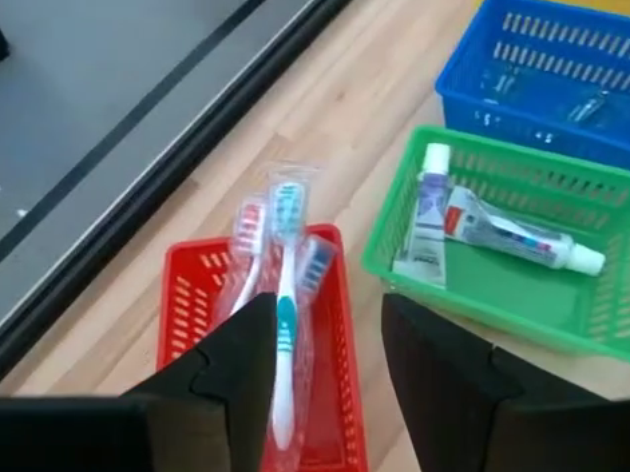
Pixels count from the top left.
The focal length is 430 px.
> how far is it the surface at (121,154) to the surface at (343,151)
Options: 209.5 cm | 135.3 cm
135.3 cm
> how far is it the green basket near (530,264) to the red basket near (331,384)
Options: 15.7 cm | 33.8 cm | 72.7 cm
15.7 cm
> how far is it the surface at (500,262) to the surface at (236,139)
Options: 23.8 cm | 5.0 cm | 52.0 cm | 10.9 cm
23.8 cm
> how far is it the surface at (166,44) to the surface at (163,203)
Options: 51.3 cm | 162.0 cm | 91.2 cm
162.0 cm
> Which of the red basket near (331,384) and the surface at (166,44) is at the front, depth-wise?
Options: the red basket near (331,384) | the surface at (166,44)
the red basket near (331,384)
